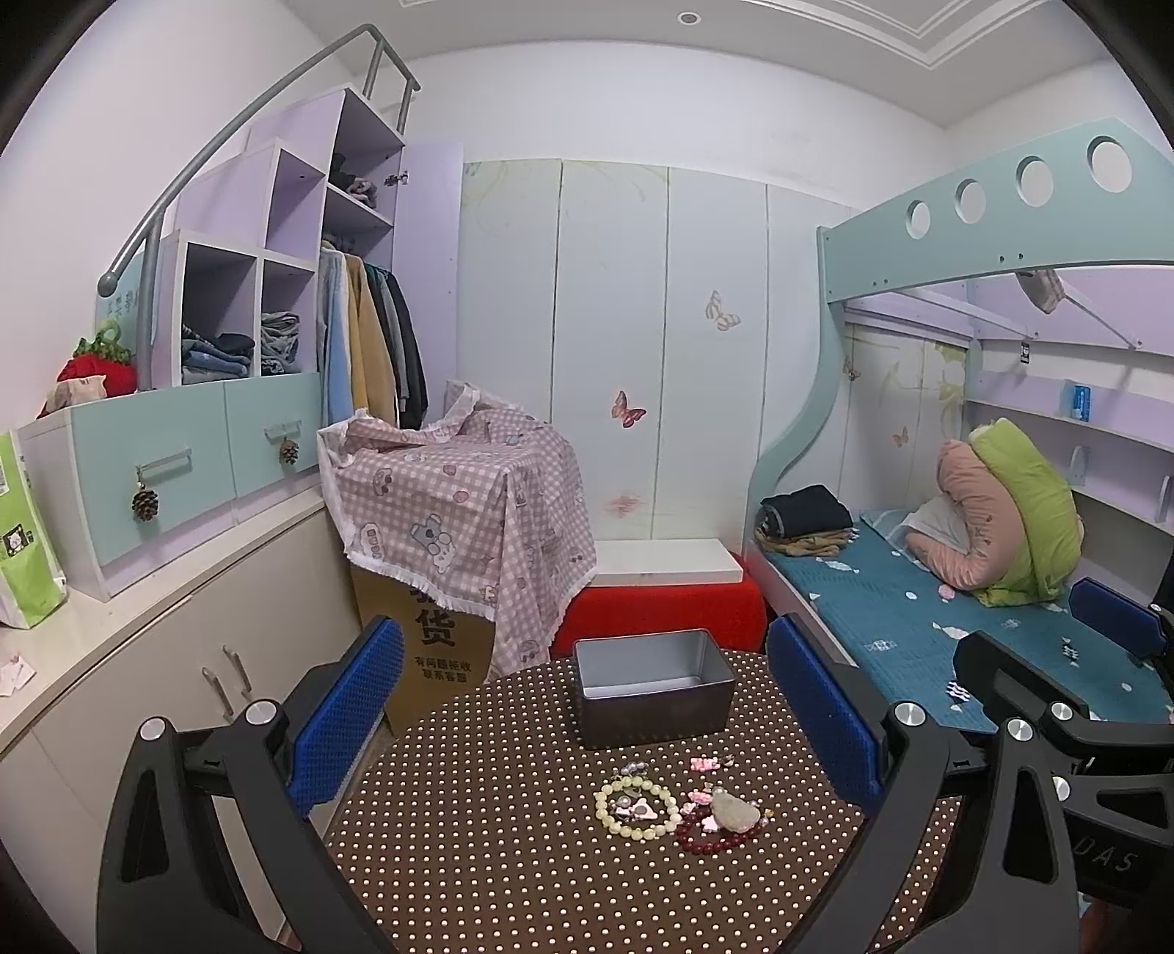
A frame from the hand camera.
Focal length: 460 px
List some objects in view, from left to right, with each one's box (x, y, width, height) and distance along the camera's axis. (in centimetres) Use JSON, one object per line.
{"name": "folded black clothing", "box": [213, 332, 42, 25], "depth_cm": 70.4}
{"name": "pink checkered cloth", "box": [318, 385, 279, 291], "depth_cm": 90.5}
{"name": "cardboard box", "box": [350, 566, 145, 169], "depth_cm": 105.3}
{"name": "grey metal box", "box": [574, 629, 163, 120], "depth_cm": 46.2}
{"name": "pale green bead bracelet", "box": [594, 776, 88, 65], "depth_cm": 32.6}
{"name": "dark red bead bracelet", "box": [674, 805, 92, 50], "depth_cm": 27.4}
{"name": "folded black clothing", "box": [757, 485, 96, 55], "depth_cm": 149.0}

